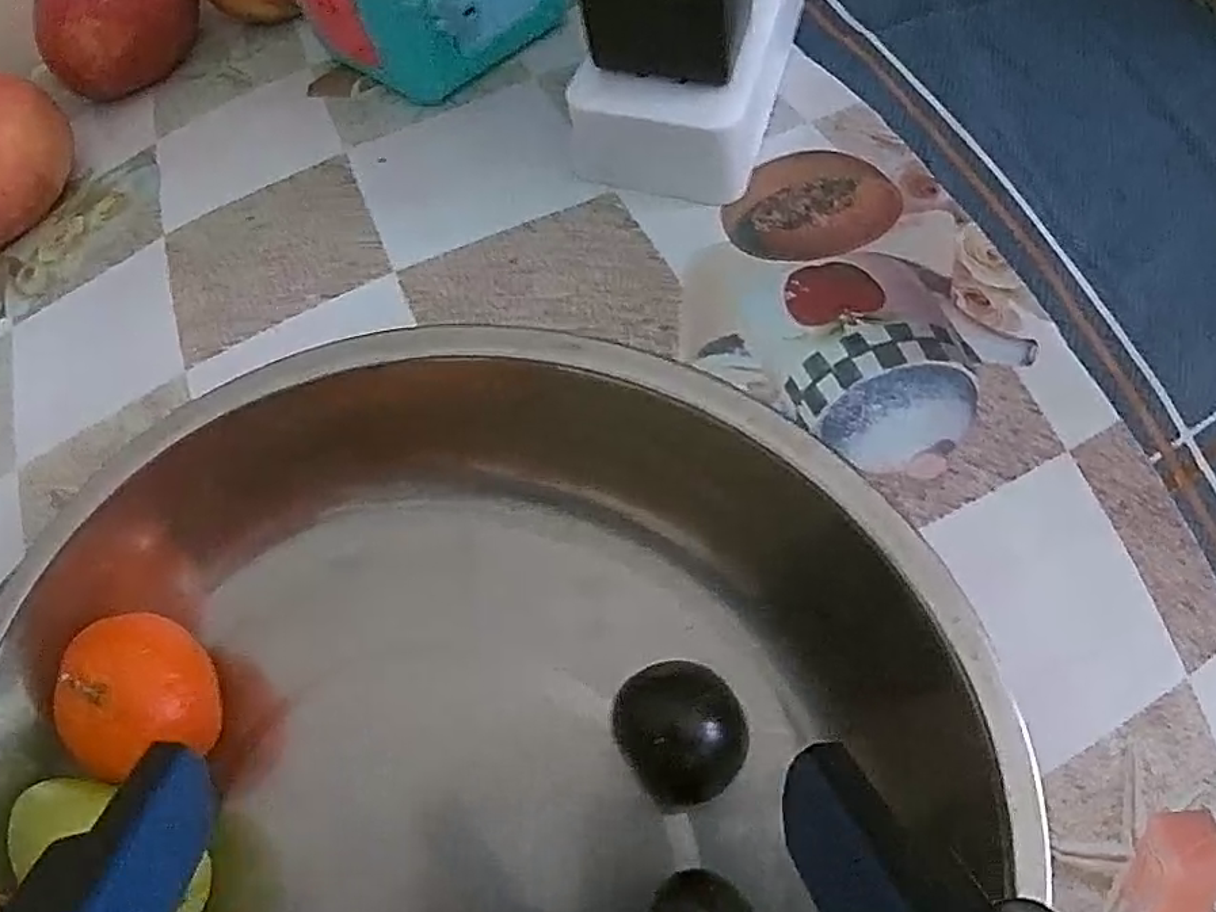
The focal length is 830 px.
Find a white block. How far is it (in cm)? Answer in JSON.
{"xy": [641, 133], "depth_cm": 19.9}
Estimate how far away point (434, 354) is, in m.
0.173
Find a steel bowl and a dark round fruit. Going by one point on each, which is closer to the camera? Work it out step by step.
Steel bowl: at (423, 544), depth ≈ 19.1 cm
Dark round fruit: at (679, 721), depth ≈ 14.4 cm
Compare the depths: 14.4 < 19.1
Closer to the camera: dark round fruit
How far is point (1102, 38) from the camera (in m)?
0.207
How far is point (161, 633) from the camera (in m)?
0.174
